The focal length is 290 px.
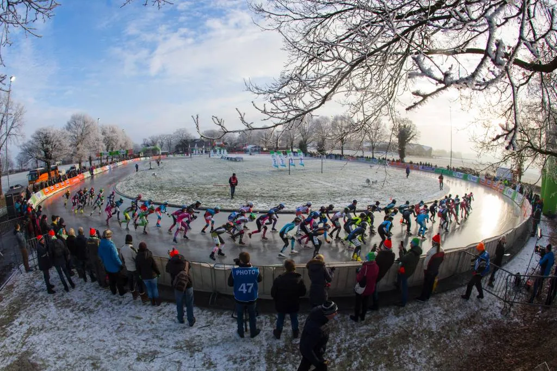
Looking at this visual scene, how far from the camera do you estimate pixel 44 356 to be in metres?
5.04

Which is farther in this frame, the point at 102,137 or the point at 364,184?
the point at 102,137

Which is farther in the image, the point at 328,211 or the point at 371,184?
the point at 371,184

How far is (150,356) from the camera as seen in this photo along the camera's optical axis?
16.3ft

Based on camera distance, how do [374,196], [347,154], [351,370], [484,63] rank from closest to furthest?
[484,63], [351,370], [374,196], [347,154]

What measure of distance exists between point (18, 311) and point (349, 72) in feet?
27.6

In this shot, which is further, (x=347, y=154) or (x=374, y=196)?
(x=347, y=154)

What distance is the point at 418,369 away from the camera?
4699mm

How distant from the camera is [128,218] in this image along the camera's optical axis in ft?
42.4

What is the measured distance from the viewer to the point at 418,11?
174 inches

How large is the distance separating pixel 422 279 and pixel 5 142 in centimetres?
2864

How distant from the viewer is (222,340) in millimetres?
5297

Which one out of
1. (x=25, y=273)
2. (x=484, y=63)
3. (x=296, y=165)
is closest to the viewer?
(x=484, y=63)

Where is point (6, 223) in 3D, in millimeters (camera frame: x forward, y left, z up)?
(13898, 13002, -1835)

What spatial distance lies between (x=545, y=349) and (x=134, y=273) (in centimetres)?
805

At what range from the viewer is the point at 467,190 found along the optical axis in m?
25.7

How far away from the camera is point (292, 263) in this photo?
499cm

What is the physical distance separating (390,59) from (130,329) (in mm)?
6996

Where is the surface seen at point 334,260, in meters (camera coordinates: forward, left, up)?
(9.76, -1.87, -2.51)

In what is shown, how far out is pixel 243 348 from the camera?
16.8 feet

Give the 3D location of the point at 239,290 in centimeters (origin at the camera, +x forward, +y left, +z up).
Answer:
(513, 70, -186)

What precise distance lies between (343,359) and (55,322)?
576 cm

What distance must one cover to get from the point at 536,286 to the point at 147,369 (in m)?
8.35
